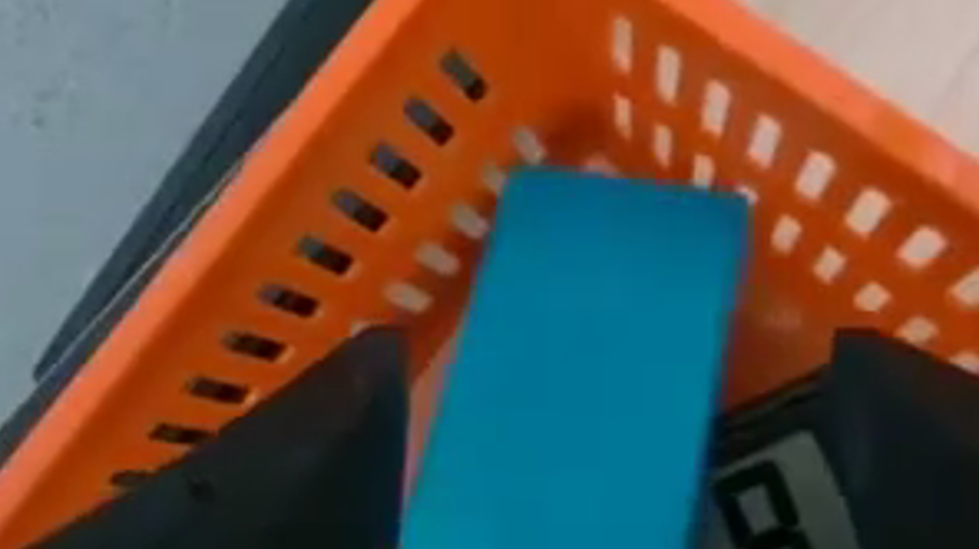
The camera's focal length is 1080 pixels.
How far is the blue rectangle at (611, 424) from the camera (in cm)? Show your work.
Physical size ≈ 3.2 cm
Opposite edges: (444, 394), (704, 441)
Apparent size = √((704 - 444)² + (441 - 394)²) = 264 px
Distance from the camera = focal length × physical size / apparent size = 1080 × 3.2 / 264 = 13.1 cm
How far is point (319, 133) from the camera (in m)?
0.114
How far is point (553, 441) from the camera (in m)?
0.128
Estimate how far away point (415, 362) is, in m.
0.161
